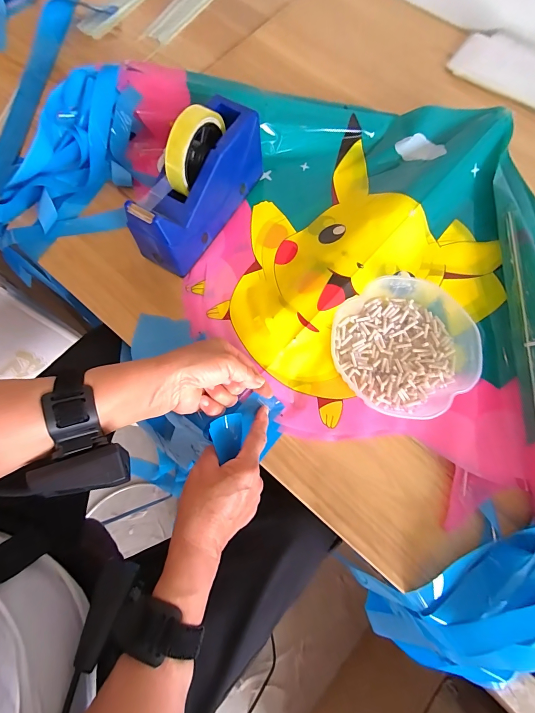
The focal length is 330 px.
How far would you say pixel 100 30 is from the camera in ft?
1.97

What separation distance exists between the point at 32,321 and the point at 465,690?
3.176ft

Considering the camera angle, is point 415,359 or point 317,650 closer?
point 415,359

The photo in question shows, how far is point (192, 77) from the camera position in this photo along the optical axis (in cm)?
45.9

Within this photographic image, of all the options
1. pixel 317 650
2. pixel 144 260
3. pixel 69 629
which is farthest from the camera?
pixel 317 650

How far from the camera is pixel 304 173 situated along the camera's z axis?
0.49 meters

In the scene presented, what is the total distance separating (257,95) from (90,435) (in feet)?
1.61

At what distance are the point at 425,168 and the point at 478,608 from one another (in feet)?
1.68

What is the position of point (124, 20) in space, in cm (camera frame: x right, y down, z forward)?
(-25.9, -60.9, 60.2)

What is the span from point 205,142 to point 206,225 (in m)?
0.09

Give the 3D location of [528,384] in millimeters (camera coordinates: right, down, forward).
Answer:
(299, 33, 380)

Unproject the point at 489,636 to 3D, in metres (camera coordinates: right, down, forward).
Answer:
(0.202, 0.256, 0.302)

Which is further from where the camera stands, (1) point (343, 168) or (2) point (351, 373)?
(1) point (343, 168)

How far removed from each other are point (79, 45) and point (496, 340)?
2.730 feet

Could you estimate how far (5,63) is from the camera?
1.953ft

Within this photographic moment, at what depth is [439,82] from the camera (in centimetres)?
55.6

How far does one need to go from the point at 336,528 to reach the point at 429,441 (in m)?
0.14

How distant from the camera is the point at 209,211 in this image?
1.346ft

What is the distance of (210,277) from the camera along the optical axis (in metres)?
0.44

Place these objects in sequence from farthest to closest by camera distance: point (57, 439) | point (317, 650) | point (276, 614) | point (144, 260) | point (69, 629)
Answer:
1. point (317, 650)
2. point (144, 260)
3. point (276, 614)
4. point (69, 629)
5. point (57, 439)

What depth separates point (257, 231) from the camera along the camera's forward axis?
0.46 metres

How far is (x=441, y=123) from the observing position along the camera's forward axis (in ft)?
1.51

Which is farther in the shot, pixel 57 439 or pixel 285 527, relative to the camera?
pixel 285 527
